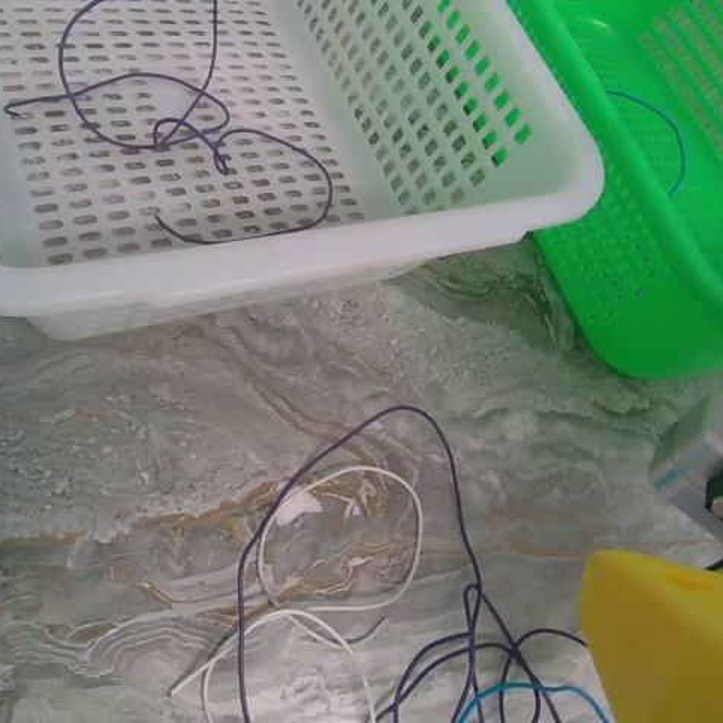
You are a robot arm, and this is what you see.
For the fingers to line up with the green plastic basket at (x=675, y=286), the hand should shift 7.0 in to the right.
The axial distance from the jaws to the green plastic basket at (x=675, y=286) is 7.3 in.
